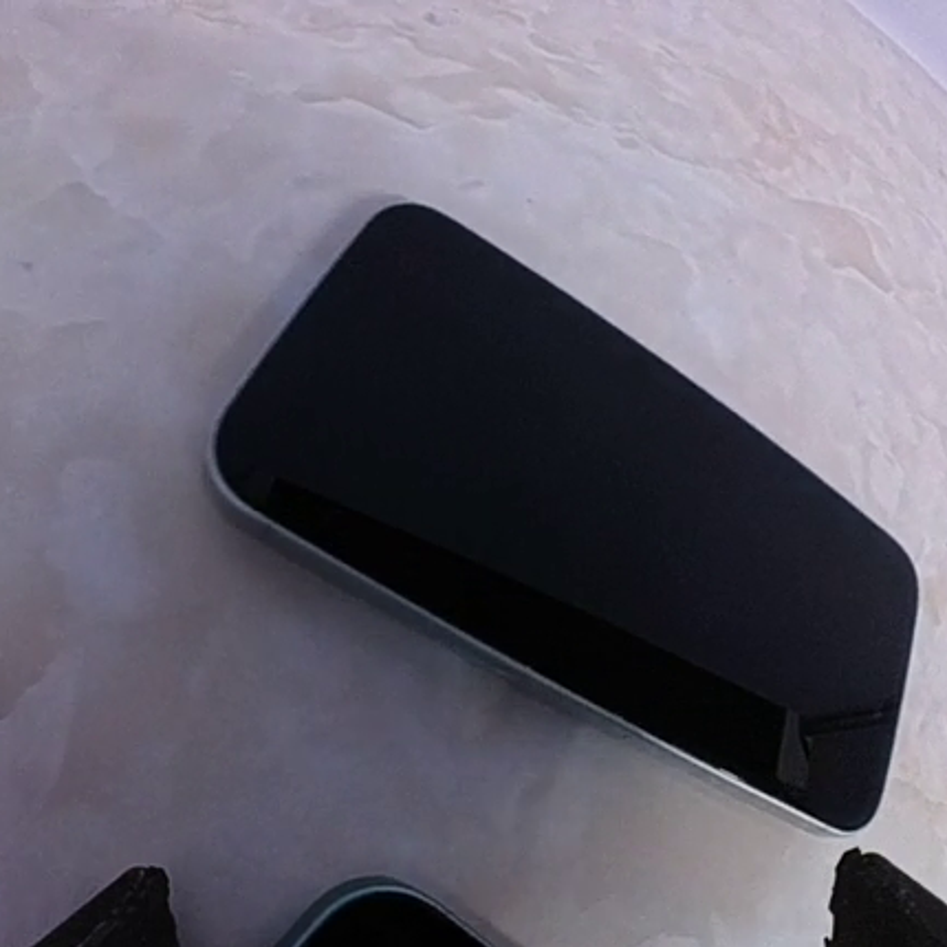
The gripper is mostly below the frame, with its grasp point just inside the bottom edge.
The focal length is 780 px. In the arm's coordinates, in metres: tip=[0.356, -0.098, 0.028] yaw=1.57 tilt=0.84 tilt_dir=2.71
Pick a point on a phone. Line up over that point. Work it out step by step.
Phone: pixel (450, 439)
Where the gripper would land: (440, 889)
Error right in the picture ≈ -0.001 m
Error up in the picture ≈ 0.072 m
Picture right, in the arm's axes = (cos(yaw), sin(yaw)) = (cos(1.57), sin(1.57)) = (0.001, 1.000)
Picture up, in the arm's axes = (-sin(yaw), cos(yaw)) = (-1.000, 0.001)
Move = error right * picture right + error up * picture up = -0.001 * (0.001, 1.000) + 0.072 * (-1.000, 0.001) = (-0.072, -0.001) m
New position = tip + move = (0.356, -0.098) + (-0.072, -0.001) = (0.284, -0.099) m
Length of the move = sqrt((-0.072)^2 + (-0.001)^2) = 0.072 m
Already lined up (within 0.02 m)? 0.072 >= 0.02, so no
